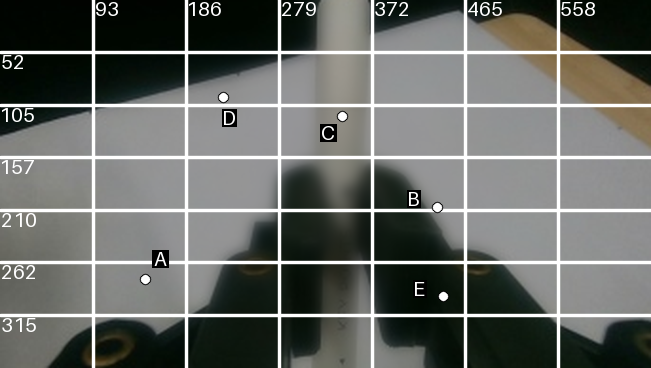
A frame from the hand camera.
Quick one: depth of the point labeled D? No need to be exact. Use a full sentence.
The camera is separated from the point labeled D by 348 mm.
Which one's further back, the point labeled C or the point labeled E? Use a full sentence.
Between the point labeled C and the point labeled E, the one lying at greater depth is the point labeled C.
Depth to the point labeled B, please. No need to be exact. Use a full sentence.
From where the picture was taken, the point labeled B is about 284 mm away.
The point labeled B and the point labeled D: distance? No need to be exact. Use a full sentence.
The straight-line distance between the point labeled B and the point labeled D is 197 mm.
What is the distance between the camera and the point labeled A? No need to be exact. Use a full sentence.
From where the picture was taken, the point labeled A is about 240 mm away.
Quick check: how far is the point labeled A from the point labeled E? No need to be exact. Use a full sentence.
The point labeled A and the point labeled E are 217 mm apart.
